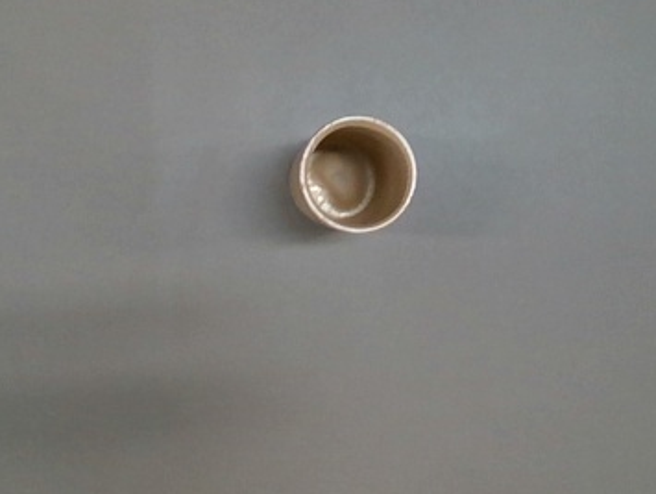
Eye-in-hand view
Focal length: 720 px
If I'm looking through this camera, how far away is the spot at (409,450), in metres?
About 0.643 metres from the camera.
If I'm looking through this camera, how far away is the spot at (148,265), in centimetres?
About 60.9 centimetres.
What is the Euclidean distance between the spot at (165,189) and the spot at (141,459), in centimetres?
It comes to 23.8 centimetres.
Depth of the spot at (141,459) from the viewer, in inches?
Roughly 24.3 inches from the viewpoint.
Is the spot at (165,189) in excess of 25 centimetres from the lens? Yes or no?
Yes.
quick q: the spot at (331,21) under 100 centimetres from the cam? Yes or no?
Yes.
